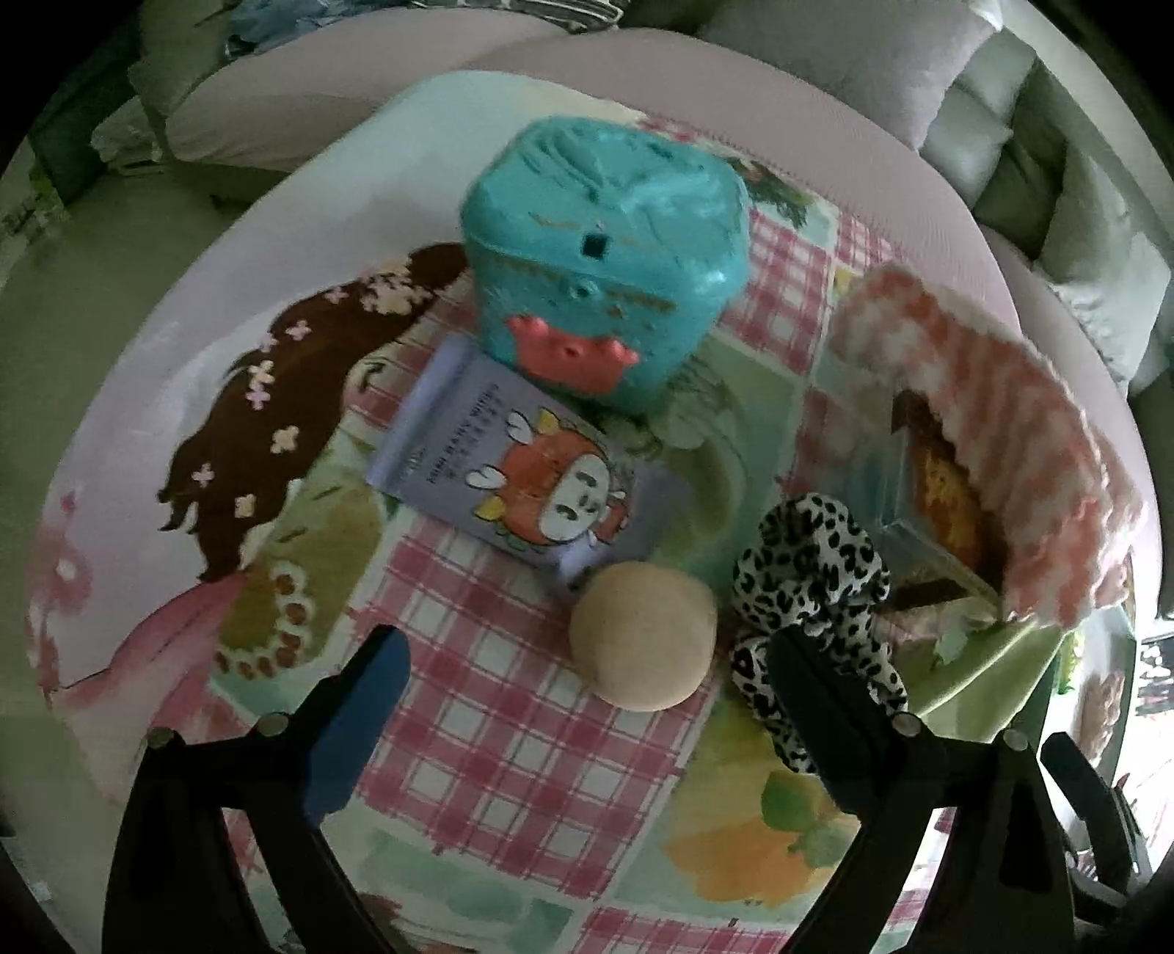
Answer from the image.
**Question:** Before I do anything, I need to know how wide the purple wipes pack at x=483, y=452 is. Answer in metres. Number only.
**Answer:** 0.05

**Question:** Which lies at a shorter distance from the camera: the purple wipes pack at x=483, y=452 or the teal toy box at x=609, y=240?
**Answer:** teal toy box

